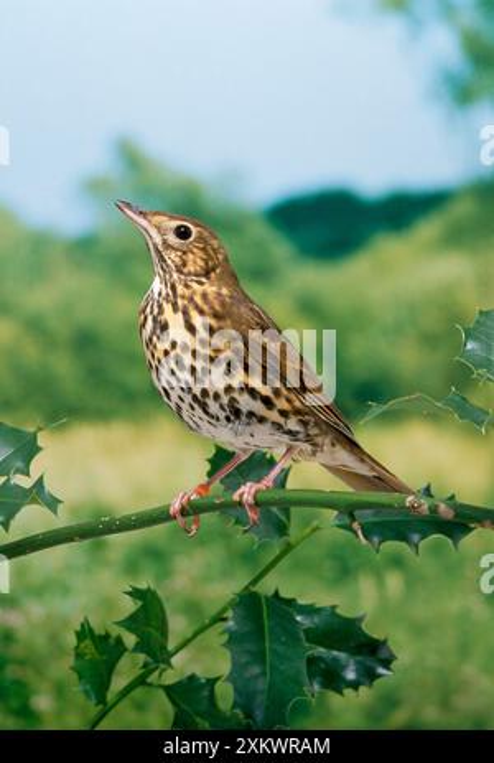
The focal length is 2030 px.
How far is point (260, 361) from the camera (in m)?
1.18
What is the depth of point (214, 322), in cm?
119.9
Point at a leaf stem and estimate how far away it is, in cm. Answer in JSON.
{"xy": [205, 625], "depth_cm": 95.1}
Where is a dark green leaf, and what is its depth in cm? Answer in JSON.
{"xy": [400, 528], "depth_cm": 90.2}
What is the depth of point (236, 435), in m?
1.17
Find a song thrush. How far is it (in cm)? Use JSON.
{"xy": [236, 366], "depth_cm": 117.0}
